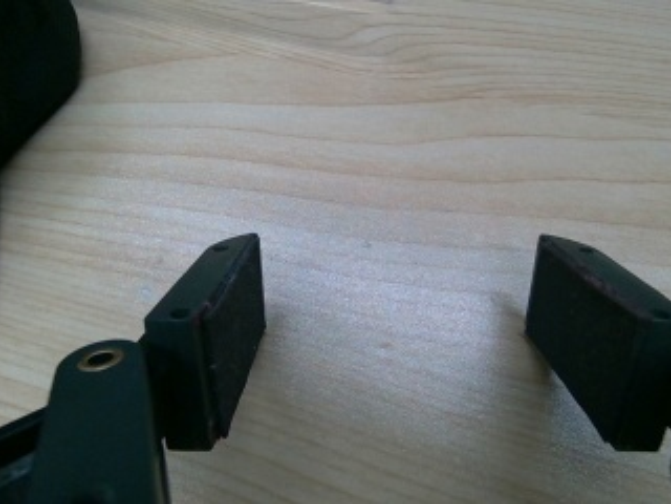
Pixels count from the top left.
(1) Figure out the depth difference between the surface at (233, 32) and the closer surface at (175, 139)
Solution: The distance from the camera to the surface at (233, 32) minus the distance to the surface at (175, 139) comes out to 2.2 centimeters.
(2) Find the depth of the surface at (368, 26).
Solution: The camera is separated from the surface at (368, 26) by 15.7 centimeters.
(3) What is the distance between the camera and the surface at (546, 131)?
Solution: The surface at (546, 131) sits 13.1 centimeters from the camera.
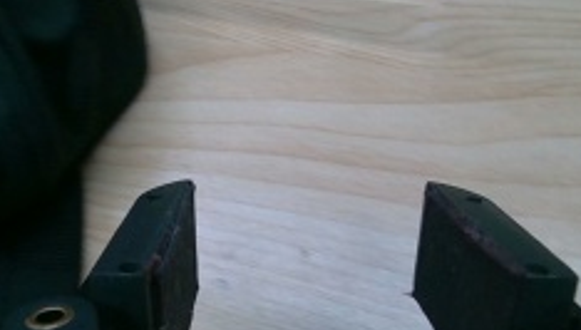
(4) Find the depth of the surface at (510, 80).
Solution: The camera is separated from the surface at (510, 80) by 16.9 centimeters.
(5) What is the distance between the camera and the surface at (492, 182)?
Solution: The surface at (492, 182) sits 14.7 centimeters from the camera.
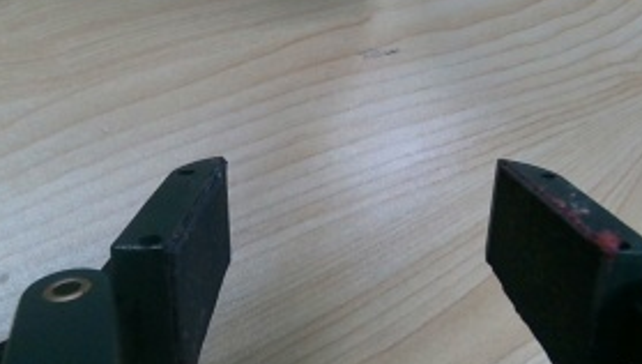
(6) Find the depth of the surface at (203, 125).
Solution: The camera is separated from the surface at (203, 125) by 16.9 centimeters.
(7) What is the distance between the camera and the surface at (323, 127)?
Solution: The surface at (323, 127) sits 18.1 centimeters from the camera.
